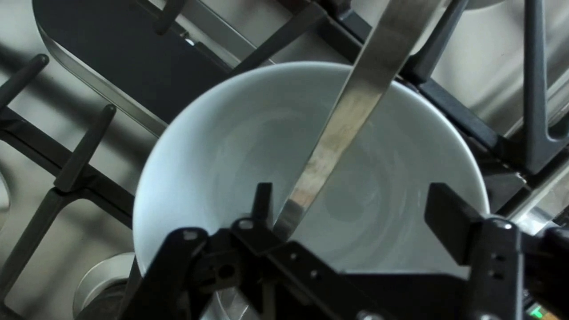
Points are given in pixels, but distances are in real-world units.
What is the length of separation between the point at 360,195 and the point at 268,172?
0.07 metres

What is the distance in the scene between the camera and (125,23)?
0.26 meters

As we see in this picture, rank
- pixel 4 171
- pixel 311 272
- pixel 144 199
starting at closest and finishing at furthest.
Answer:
pixel 311 272
pixel 144 199
pixel 4 171

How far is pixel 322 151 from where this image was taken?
15.9cm

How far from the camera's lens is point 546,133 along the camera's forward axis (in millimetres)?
220

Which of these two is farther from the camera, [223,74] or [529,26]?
[223,74]

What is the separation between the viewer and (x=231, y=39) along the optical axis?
0.27 metres

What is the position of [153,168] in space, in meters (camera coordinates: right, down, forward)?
(-0.068, 0.004, 0.165)

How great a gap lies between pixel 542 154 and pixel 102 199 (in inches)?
13.27

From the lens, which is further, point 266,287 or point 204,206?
point 204,206

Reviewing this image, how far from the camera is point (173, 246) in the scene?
0.11 m

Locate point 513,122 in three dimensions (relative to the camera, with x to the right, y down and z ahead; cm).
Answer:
(18.5, -3.1, 26.7)

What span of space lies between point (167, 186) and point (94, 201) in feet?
0.45

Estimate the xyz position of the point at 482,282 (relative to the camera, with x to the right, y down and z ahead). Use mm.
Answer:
(49, 31, 81)

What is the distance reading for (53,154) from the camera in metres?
0.26

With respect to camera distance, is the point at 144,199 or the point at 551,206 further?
the point at 551,206

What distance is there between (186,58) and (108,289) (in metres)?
0.26

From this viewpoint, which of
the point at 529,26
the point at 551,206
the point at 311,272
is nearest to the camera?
the point at 311,272

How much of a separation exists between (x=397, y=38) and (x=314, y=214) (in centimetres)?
15.5

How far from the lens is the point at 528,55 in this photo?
0.21 metres

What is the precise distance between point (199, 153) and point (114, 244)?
0.727 ft

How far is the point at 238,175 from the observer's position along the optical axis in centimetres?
22.4

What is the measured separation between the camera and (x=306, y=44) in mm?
243
